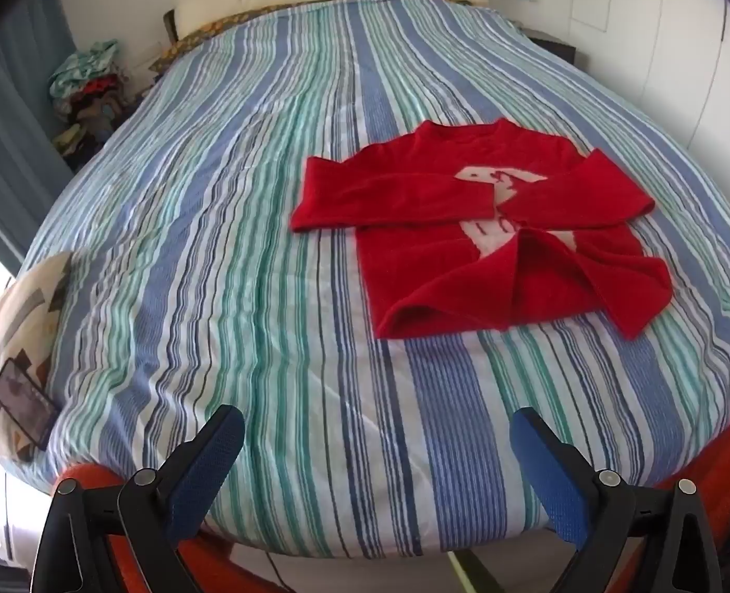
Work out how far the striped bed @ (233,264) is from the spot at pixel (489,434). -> Straight line: 0.313 metres.
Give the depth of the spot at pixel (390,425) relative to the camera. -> Roughly 0.232 metres.
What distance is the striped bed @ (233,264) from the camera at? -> Around 0.350 metres.
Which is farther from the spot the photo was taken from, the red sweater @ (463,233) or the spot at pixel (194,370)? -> The red sweater @ (463,233).
